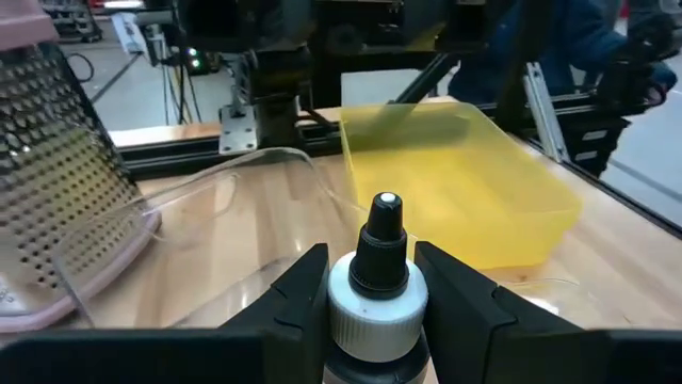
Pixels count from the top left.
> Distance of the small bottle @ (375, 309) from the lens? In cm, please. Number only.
7.8
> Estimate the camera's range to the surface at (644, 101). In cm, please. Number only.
58.9
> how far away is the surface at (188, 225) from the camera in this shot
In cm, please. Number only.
36.0
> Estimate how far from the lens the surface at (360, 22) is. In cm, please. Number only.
21.0
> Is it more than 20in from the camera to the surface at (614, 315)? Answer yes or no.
no
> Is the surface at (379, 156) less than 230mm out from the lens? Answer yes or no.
no
